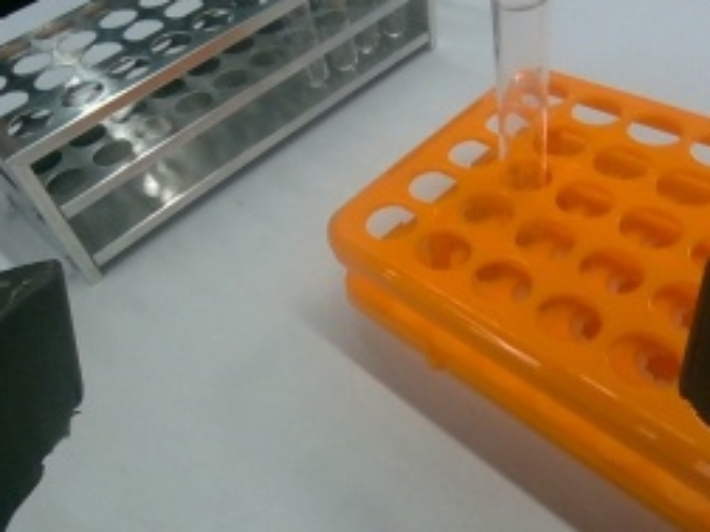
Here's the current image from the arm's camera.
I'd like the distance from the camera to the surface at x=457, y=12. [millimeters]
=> 402 mm
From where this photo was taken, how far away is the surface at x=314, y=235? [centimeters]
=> 28.0 cm
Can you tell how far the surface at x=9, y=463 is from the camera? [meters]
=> 0.070 m
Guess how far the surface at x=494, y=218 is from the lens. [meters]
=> 0.208 m
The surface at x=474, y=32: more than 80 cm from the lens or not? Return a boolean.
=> false
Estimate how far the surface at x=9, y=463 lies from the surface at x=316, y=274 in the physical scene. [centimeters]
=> 19.6 cm
